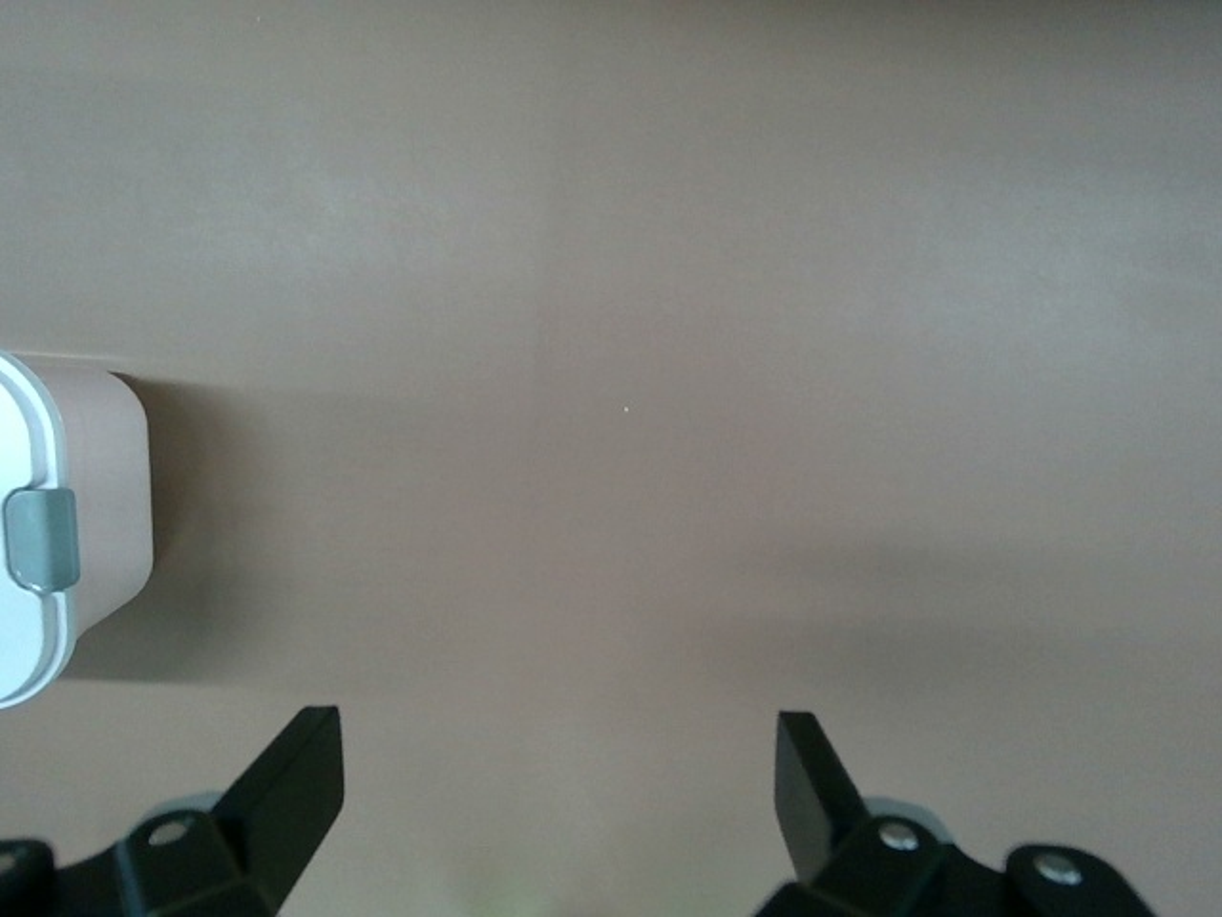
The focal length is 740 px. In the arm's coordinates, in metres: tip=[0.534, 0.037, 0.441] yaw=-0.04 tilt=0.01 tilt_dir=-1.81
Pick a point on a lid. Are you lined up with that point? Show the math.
Lid: at (41, 562)
Spot straight below the gripper: (598, 466)
Gap right in the picture ≈ -0.339 m
Gap up in the picture ≈ -0.034 m
Picture right, in the arm's axes = (cos(yaw), sin(yaw)) = (cos(-0.04), sin(-0.04)) = (0.999, -0.040)
Picture up, in the arm's axes = (-sin(yaw), cos(yaw)) = (0.040, 0.999)
Move = gap right × picture right + gap up × picture up = -0.339 × (0.999, -0.040) + (-0.034) × (0.040, 0.999) = (-0.340, -0.020) m
Goal = tip + move = (0.534, 0.037) + (-0.340, -0.020) = (0.194, 0.017) m
Distance to move = √((-0.340)² + (-0.020)²) = 0.341 m
Lined up (within 0.02 m)? 0.341 ≥ 0.02, so no
